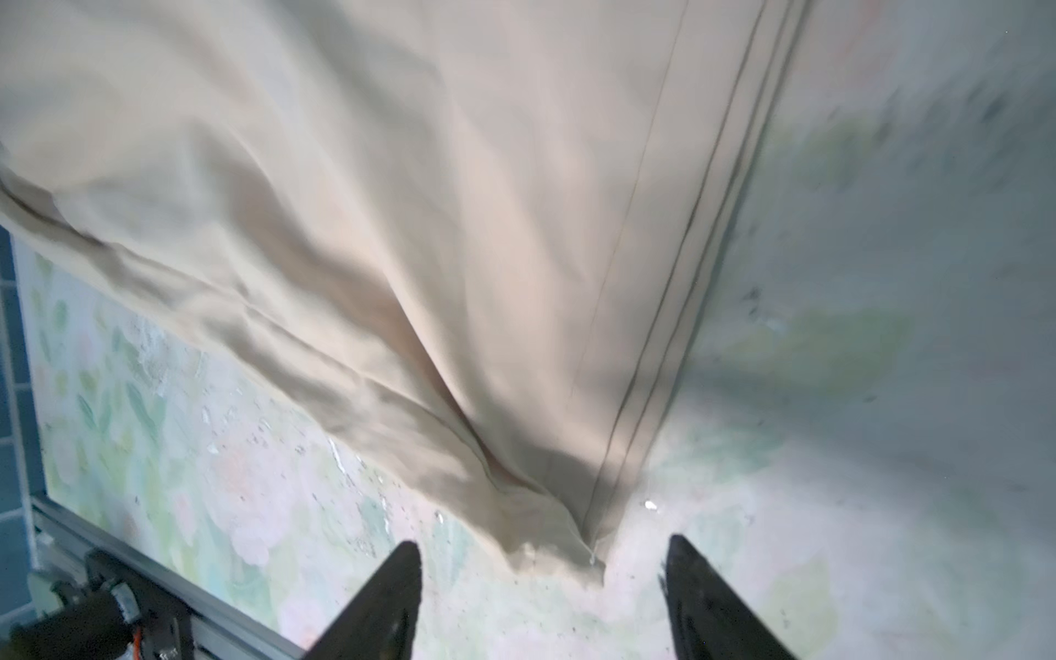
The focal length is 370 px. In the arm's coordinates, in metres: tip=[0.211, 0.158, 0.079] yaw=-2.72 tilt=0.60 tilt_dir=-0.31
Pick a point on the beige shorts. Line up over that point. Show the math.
Beige shorts: pixel (400, 229)
Spot straight below the gripper: (604, 463)
Gap right in the picture ≈ -0.086 m
Gap up in the picture ≈ 0.091 m
Picture right, in the arm's axes = (cos(yaw), sin(yaw)) = (cos(-2.72), sin(-2.72)) = (-0.912, -0.409)
Picture up, in the arm's axes = (-sin(yaw), cos(yaw)) = (0.409, -0.912)
Move = gap right · picture right + gap up · picture up = -0.086 · (-0.912, -0.409) + 0.091 · (0.409, -0.912) = (0.116, -0.048) m
Target = tip + move = (0.211, 0.158) + (0.116, -0.048) = (0.327, 0.110) m
Length of the move = √(0.116² + (-0.048)²) = 0.126 m
Lined up already (within 0.02 m)? 0.126 ≥ 0.02, so no
